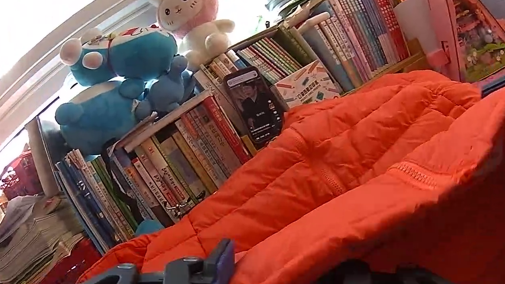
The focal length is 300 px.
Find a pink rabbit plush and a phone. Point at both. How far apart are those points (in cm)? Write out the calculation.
Pink rabbit plush: at (187, 7), depth ~ 58.2 cm
Phone: at (252, 96), depth ~ 59.3 cm
Difference in the image plane ~ 26.7 cm
Depth difference = 59.3 - 58.2 = 1.1 cm
Distance = sqrt(difference in the image plane**2 + depth difference**2) = sqrt(26.7**2 + 1.1**2) = 26.7 cm
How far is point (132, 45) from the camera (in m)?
0.503
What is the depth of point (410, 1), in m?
0.577
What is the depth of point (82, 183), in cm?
48.3
